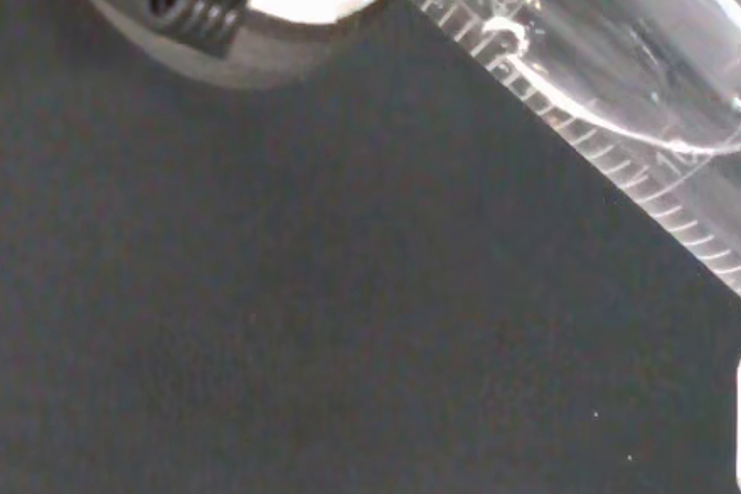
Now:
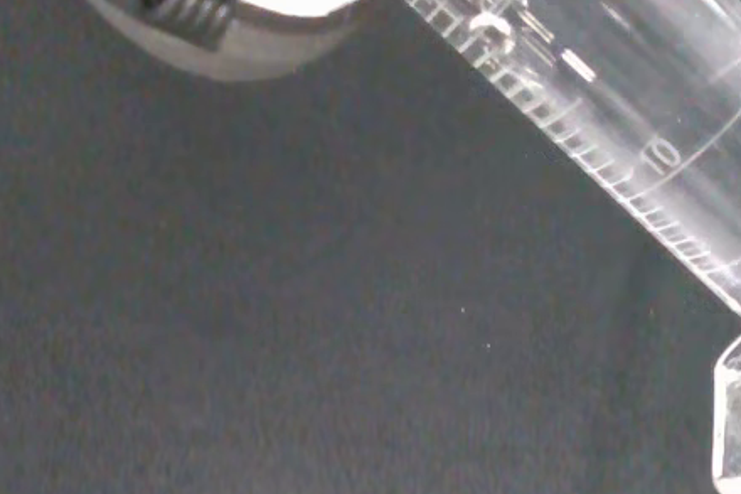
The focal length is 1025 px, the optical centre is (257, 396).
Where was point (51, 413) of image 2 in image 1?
out of view
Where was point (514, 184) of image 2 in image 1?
[650, 270]
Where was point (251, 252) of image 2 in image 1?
[345, 348]
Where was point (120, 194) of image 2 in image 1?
[207, 289]
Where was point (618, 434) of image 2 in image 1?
out of view
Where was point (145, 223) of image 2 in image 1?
[232, 318]
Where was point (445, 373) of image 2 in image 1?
[574, 489]
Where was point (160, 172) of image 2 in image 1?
[249, 265]
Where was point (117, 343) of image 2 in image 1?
[198, 447]
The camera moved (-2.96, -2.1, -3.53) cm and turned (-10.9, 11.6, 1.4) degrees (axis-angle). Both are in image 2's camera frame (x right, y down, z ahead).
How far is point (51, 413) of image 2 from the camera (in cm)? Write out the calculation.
In image 1: out of view, so can't triangulate
Depth by eye ≈ 30.1 cm
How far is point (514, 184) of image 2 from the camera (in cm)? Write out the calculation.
In image 1: (650, 270)
Lens distortion: small
With the camera's turn undone = (650, 270) rotated by (10.9, -11.6, -1.4) degrees = (432, 70)
Shift in y = 70 - 184 = -114 px
Pixels from centre = 70 - 396 = -326 px
Depth = (focal length * move down - pixels from centre * move ahead) / shift = (1025 * (-2.1) - (-326) * (-3.53)) / (-114) = (-2152.5 - 1150.78) / (-114) = -3303.28 / (-114) = 29.0 cm
